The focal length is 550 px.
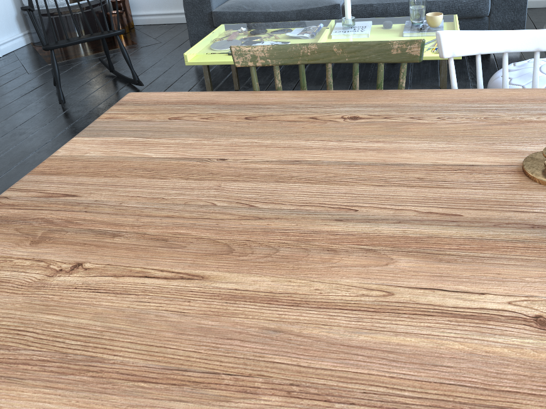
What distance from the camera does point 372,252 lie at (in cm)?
77

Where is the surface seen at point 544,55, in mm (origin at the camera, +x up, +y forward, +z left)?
(942, 3382, -1725)

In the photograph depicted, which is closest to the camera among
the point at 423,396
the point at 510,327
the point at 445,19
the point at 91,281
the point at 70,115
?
the point at 423,396

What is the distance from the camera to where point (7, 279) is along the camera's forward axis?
0.81 metres

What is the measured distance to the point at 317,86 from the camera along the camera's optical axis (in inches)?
132

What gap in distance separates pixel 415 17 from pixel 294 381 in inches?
103

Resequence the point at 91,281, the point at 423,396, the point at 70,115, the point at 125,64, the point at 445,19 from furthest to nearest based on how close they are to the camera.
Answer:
the point at 445,19 > the point at 125,64 > the point at 70,115 > the point at 91,281 > the point at 423,396

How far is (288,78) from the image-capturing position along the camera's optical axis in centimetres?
352

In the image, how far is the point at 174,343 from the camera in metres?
0.67

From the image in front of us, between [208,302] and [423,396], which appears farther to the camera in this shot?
[208,302]

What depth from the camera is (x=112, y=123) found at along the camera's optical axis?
1.27 meters

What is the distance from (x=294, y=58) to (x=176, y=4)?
167 inches

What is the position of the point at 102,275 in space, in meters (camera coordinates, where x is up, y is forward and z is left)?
(-0.10, 0.79, 0.24)

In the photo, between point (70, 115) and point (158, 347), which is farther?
point (70, 115)

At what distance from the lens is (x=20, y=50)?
16.3 feet

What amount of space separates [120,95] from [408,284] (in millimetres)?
3231

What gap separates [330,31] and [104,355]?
11108mm

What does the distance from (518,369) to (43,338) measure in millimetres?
540

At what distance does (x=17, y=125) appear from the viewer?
3335mm

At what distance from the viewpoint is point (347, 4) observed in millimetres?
2903

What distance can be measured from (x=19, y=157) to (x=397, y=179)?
2.53 metres

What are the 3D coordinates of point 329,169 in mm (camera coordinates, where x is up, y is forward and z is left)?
(62, 977, -100)

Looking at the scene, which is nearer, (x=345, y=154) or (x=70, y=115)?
(x=345, y=154)
